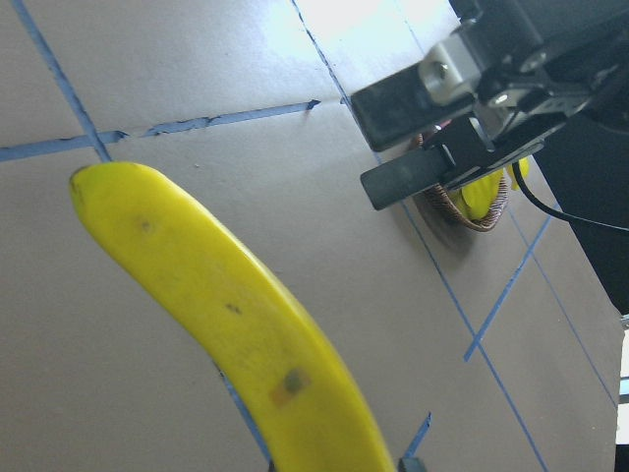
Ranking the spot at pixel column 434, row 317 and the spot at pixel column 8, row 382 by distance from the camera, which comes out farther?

spot at pixel column 434, row 317

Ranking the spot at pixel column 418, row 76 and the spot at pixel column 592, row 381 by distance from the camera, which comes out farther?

spot at pixel column 592, row 381

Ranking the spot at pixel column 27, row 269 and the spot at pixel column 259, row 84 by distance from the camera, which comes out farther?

spot at pixel column 259, row 84

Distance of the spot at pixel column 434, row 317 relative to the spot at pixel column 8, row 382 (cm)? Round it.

48

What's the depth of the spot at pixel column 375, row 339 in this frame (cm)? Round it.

51

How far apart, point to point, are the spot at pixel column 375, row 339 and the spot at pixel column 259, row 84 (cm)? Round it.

32

